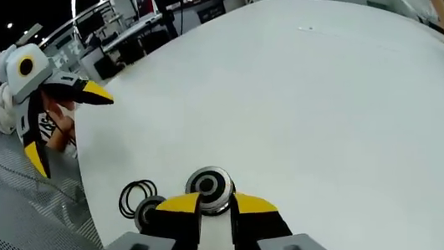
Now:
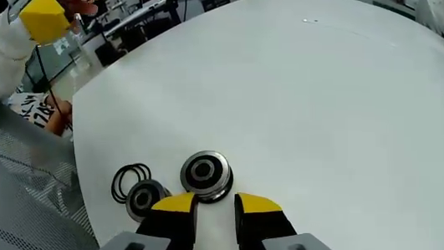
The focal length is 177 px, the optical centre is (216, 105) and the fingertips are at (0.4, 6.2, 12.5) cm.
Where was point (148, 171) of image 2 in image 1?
[154, 188]
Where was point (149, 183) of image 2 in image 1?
[155, 199]
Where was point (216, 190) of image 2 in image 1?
[219, 203]
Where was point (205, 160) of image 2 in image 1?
[208, 175]
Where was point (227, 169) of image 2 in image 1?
[229, 184]
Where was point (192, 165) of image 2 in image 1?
[197, 181]
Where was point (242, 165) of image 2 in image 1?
[241, 174]
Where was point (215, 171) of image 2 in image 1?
[218, 186]
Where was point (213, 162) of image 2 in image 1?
[216, 178]
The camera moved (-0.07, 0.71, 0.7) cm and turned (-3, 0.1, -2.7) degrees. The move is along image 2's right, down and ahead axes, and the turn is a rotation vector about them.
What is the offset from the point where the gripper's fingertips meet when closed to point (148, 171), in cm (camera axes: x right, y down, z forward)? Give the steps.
In image 1: (154, 188)
Lens distortion: too large to triangulate
Depth ≈ 16.7 cm
Right of the camera ≈ -7.2 cm
Down from the camera ≈ 6.9 cm
Offset = (right, down, depth) − fingertips = (-7.2, 6.9, 16.7) − (0.4, 6.2, 12.5) = (-7.6, 0.7, 4.2) cm
Between the fingers? no
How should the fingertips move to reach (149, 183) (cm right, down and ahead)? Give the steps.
In image 1: (155, 199)
Lens distortion: too large to triangulate
Depth ≈ 13.7 cm
Right of the camera ≈ -5.9 cm
Down from the camera ≈ 6.8 cm
Offset = (right, down, depth) − fingertips = (-5.9, 6.8, 13.7) − (0.4, 6.2, 12.5) = (-6.3, 0.6, 1.2) cm
Between the fingers? no
